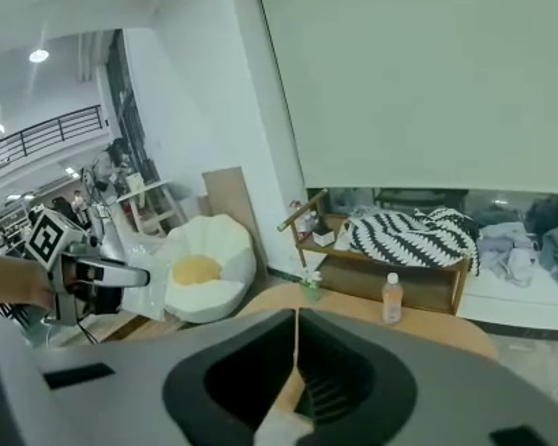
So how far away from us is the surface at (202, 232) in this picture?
Roughly 1.79 m.

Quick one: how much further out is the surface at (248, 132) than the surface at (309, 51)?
Roughly 0.31 m.

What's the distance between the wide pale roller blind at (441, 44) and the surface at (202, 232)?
Roughly 2.02 m.

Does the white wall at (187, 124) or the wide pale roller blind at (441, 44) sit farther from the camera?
The white wall.

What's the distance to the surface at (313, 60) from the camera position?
Roughly 0.95 m.

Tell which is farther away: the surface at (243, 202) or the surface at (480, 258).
The surface at (243, 202).

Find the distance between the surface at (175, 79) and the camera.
Roughly 1.55 m.

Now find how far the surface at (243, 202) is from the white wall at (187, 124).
Roughly 0.93 m.

